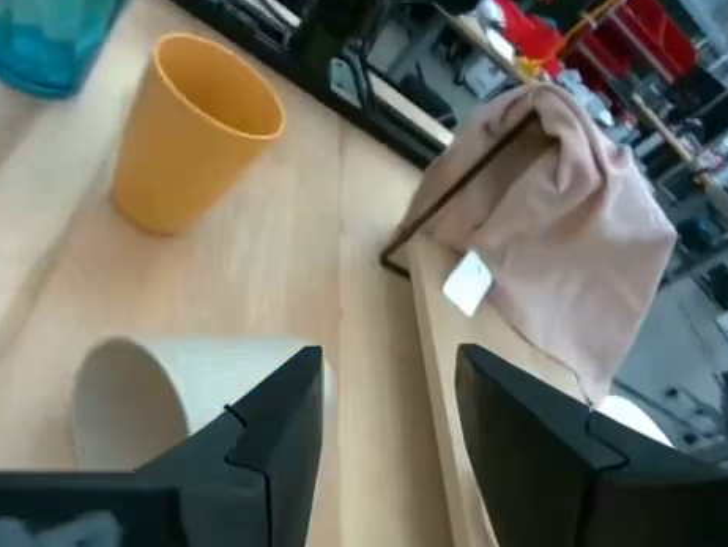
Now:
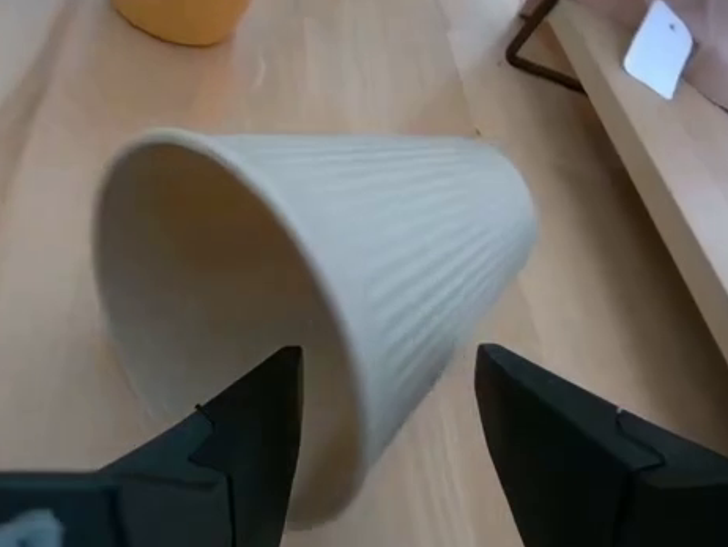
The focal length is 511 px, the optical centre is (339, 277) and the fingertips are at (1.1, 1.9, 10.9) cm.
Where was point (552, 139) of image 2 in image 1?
[395, 323]
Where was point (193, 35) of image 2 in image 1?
[159, 226]
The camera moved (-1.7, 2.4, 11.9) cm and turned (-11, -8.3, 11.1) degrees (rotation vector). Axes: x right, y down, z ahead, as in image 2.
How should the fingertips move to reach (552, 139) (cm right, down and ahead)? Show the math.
In image 1: (395, 323)
Lens distortion: small
Corrected for the turn = (395, 323) rotated by (11, 8.3, -11.1) degrees = (470, 206)
Disparity in x = 470 - 552 = -82 px
Pixels from centre = 470 - 339 = 131 px
Depth = (focal length * move right - pixels from centre * move ahead) / disparity = (511 * (-1.7) - 131 * 11.9) / (-82) = (-868.7 - 1558.9) / (-82) = -2427.6 / (-82) = 29.6 cm
Right of the camera = (x - centre x) * depth / focal length = (552 - 339) * 29.6 / 511 = 12.3 cm
Down from the camera = (y - centre y) * depth / focal length = (139 - 277) * 29.6 / 511 = -8.0 cm
Offset = (right, down, depth) - fingertips = (12.3, -8.0, 29.6) - (1.1, 1.9, 10.9) = (11.2, -9.9, 18.7) cm
Between the fingers? no
